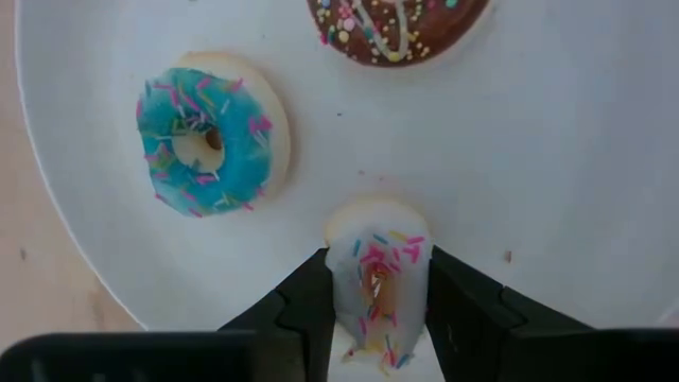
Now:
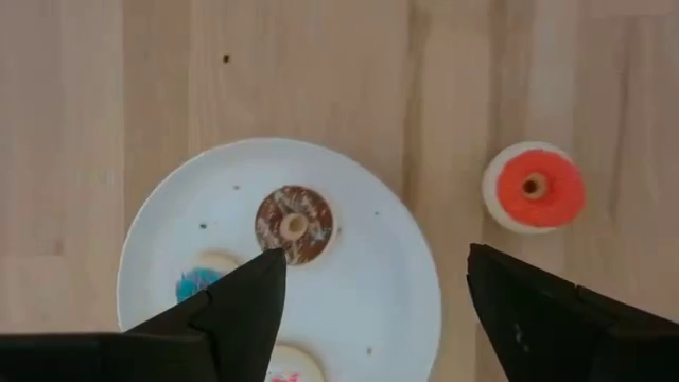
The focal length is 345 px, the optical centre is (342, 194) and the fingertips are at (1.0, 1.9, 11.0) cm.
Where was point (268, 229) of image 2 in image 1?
out of view
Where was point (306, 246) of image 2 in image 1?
[428, 16]
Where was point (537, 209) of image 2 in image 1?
out of view
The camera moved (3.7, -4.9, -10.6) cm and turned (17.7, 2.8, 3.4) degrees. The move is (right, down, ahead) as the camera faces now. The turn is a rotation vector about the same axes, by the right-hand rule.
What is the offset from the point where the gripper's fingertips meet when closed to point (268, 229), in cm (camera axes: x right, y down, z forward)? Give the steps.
Same point in image 1: out of view, so can't triangulate
Estimated depth ≈ 19.6 cm
Right of the camera = (x − centre x) × depth ÷ focal length = (268 − 342) × 19.6 ÷ 345 = -4.2 cm
Down from the camera = (y − centre y) × depth ÷ focal length = (229 − 194) × 19.6 ÷ 345 = 2.0 cm
From the fingertips = (right, down, depth) − fingertips = (-4.2, 2.0, 19.6) − (1.0, 1.9, 11.0) = (-5.2, 0.1, 8.6) cm
Between the fingers? no
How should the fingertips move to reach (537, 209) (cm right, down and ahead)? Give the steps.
Same point in image 1: out of view, so can't triangulate
Estimated depth ≈ 17.5 cm
Right of the camera = (x − centre x) × depth ÷ focal length = (537 − 342) × 17.5 ÷ 345 = 9.9 cm
Down from the camera = (y − centre y) × depth ÷ focal length = (209 − 194) × 17.5 ÷ 345 = 0.8 cm
From the fingertips = (right, down, depth) − fingertips = (9.9, 0.8, 17.5) − (1.0, 1.9, 11.0) = (8.9, -1.1, 6.5) cm
Between the fingers? no
